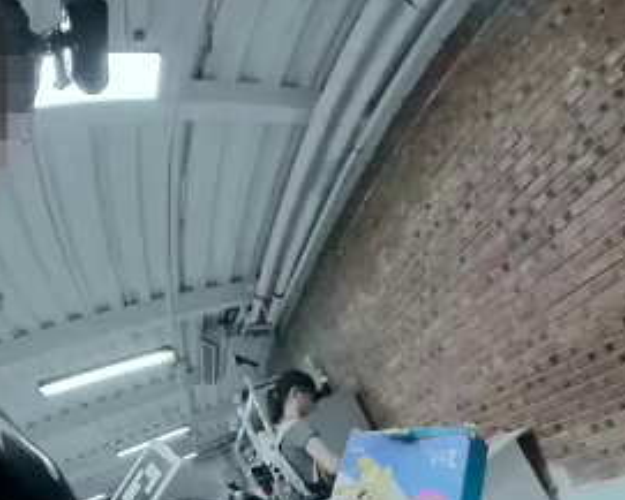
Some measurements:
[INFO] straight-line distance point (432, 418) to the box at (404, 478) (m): 2.09
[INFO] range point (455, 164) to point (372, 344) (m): 1.38
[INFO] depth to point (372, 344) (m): 2.42
